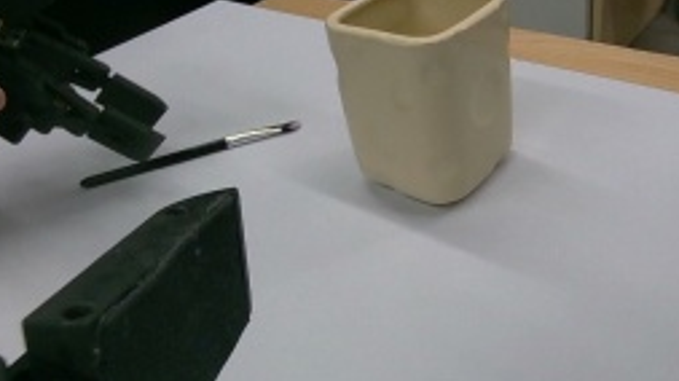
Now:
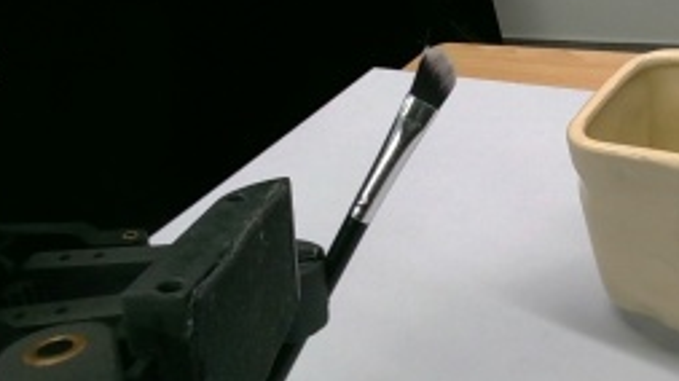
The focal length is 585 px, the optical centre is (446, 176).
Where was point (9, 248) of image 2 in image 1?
moved
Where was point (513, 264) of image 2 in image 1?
[298, 151]
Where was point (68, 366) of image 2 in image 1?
on the gripper
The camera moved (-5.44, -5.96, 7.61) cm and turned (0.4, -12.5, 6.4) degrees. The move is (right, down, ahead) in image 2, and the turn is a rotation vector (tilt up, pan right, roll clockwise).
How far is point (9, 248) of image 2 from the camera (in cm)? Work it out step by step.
Same point in image 1: it moved, so can't triangulate
Depth ≈ 17.6 cm
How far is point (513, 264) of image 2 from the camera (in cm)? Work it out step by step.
Same point in image 1: (298, 151)
Lens distortion: small
Without the rotation = (298, 151) rotated by (-0.4, 12.5, -6.4) degrees = (427, 165)
Disparity in y = 165 - 264 = -99 px
Pixels from centre = 165 - 176 = -11 px
Depth = (focal length · move down - pixels from centre · move ahead) / disparity = (585 · (-5.96) - (-11) · 7.61) / (-99) = (-3486.6 - (-83.71)) / (-99) = -3402.89 / (-99) = 34.4 cm
